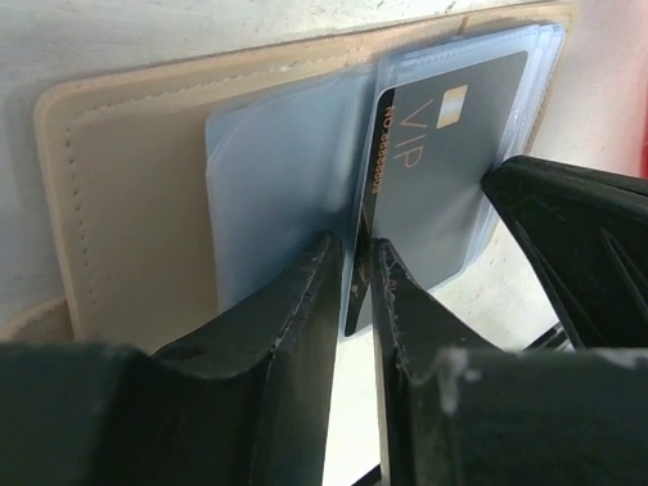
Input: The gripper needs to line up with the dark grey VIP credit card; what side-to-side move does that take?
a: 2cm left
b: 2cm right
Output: b: 2cm right
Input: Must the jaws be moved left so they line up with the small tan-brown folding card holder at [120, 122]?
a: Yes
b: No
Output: a: Yes
